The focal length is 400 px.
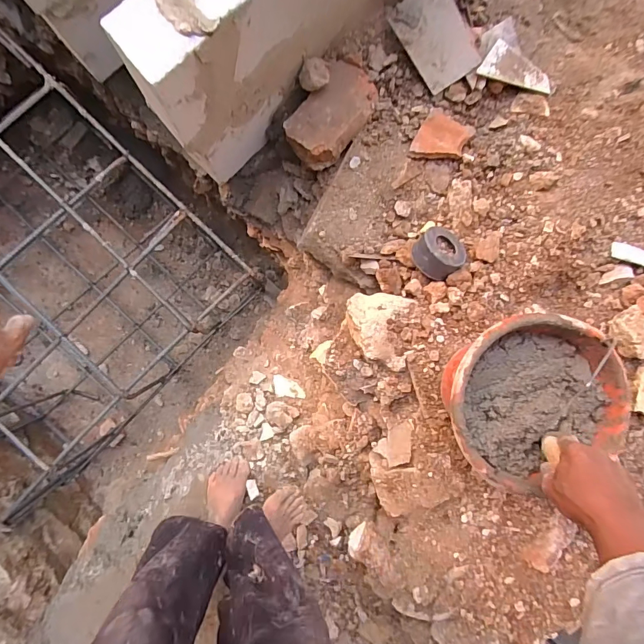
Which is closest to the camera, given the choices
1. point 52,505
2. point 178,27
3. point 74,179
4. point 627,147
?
point 178,27

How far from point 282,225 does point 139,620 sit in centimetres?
77.0

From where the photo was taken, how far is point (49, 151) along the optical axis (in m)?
1.31

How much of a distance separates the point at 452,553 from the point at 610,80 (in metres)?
0.87

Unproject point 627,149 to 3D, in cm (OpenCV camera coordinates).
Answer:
(50.4, -28.4, 66.0)

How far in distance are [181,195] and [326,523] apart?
1.14 metres

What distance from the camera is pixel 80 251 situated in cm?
138.1

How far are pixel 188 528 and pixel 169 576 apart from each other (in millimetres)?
146

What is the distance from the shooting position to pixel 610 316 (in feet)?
2.18

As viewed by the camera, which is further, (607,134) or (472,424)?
(607,134)

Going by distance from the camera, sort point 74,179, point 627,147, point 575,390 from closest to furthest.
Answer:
point 575,390 → point 627,147 → point 74,179

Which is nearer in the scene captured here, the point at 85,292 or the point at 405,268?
the point at 405,268

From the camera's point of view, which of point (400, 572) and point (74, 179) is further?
point (74, 179)

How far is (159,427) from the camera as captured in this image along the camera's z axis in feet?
4.72

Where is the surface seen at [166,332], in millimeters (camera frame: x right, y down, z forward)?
(-559, 39, 1438)

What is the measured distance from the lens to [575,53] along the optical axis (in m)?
0.68

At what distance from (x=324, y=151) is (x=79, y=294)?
3.661ft

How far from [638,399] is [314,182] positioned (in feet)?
2.32

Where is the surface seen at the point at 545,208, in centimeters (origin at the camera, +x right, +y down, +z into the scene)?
(38.4, -19.5, 68.5)

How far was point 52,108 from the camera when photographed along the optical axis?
1274 millimetres

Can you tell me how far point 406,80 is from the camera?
72.6 cm

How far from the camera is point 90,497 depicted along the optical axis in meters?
1.29

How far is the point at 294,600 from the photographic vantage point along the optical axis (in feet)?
1.76
